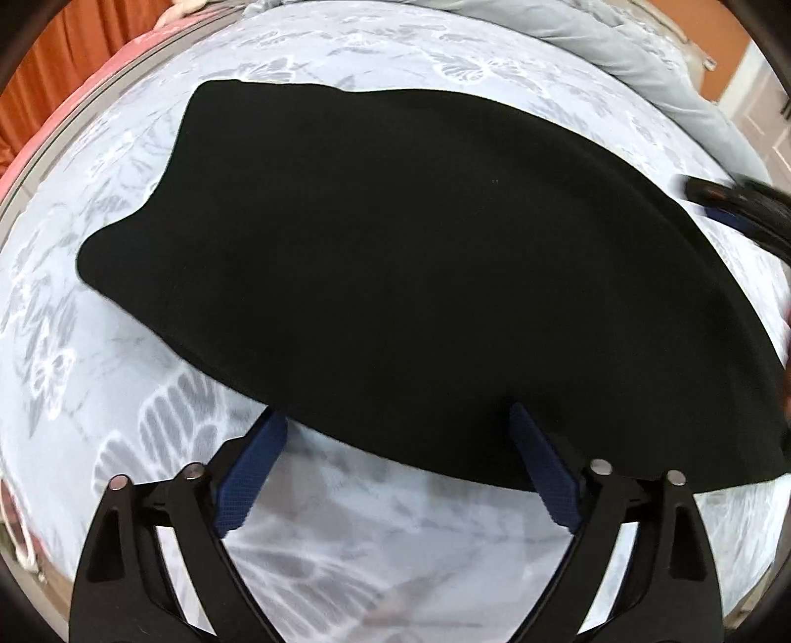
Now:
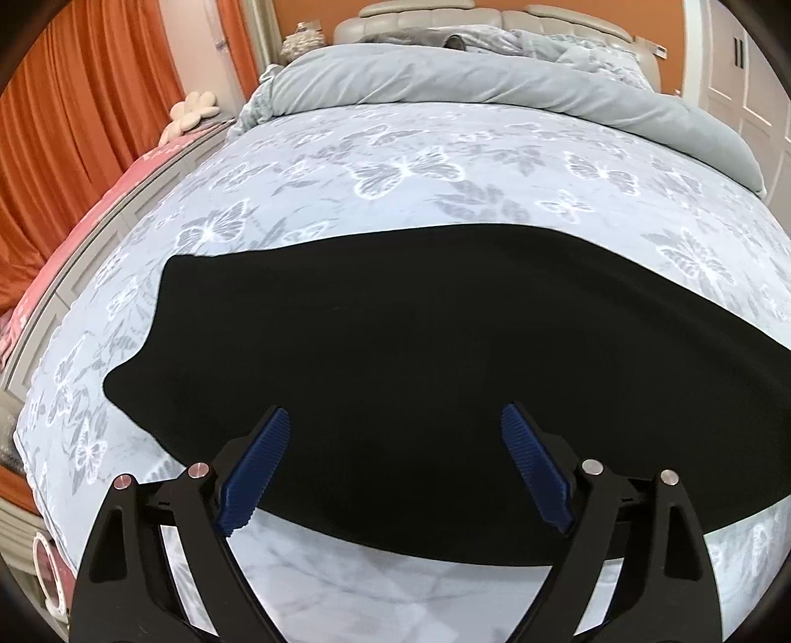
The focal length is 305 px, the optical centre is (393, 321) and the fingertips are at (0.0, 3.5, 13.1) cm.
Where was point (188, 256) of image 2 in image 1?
[228, 85]
